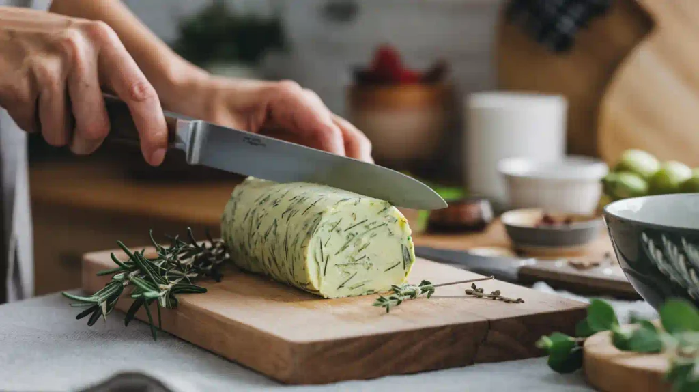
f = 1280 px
- shallower of the wooden bowl at (402, 120) and the rosemary sprig at (155, 278): the rosemary sprig
- the log of herb butter at (317, 238) depth value: 79.9 cm
- the white mug at (510, 134) z-depth: 128.5 cm
- more distant of the surface at (181, 137) / the white ceramic bowl at (553, 184): the white ceramic bowl at (553, 184)
- less depth (the surface at (530, 88) vs the surface at (403, 201)): the surface at (403, 201)
- the surface at (355, 34) depth value: 159.3 cm
- the rosemary sprig at (155, 278) to the white mug at (510, 134) straight line: 58.0 cm
